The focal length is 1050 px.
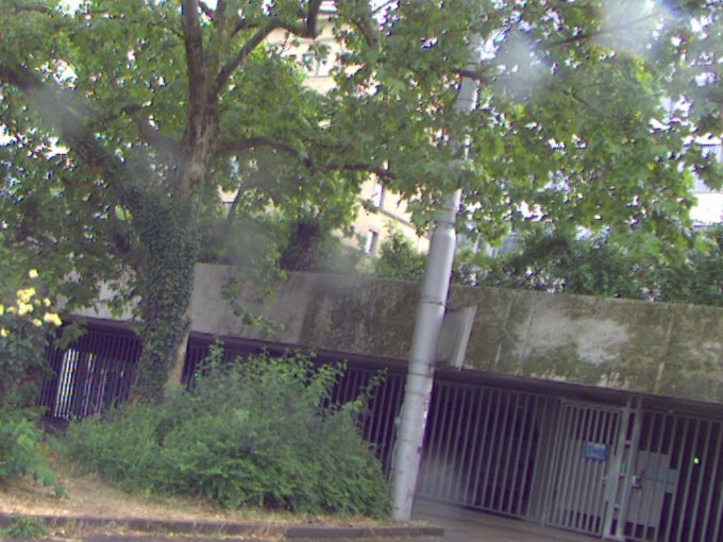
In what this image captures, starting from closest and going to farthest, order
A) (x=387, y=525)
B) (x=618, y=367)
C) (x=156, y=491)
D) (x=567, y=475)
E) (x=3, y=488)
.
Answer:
(x=3, y=488)
(x=156, y=491)
(x=387, y=525)
(x=618, y=367)
(x=567, y=475)

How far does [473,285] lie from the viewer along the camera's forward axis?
2119 centimetres

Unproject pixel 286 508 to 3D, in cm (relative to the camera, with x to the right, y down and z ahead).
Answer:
(-96, 295, 1341)

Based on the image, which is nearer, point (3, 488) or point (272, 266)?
point (3, 488)

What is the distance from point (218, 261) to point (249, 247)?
12.2 feet

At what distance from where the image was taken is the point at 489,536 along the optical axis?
16883mm

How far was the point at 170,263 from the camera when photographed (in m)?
15.9

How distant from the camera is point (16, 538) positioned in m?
8.80

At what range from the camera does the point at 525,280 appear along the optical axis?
21.2 m

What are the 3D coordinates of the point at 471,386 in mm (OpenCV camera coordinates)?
(2459, 2579, 25009)

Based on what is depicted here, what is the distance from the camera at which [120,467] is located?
12723 millimetres

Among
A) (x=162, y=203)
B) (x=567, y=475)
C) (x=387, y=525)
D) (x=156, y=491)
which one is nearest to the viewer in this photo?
(x=156, y=491)

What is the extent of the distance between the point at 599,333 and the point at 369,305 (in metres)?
4.53

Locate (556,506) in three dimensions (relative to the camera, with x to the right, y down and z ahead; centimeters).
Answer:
(365, 436, 2078)

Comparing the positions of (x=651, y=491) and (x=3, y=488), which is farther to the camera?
(x=651, y=491)

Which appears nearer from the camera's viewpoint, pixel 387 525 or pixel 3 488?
pixel 3 488

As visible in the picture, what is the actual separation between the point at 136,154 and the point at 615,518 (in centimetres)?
1081

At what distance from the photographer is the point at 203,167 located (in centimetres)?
1645

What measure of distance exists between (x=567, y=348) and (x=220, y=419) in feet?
25.3

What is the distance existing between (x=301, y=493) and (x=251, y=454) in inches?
35.8

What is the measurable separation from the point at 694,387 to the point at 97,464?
10135 mm

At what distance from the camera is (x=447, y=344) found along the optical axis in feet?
51.0

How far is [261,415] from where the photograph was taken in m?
14.6
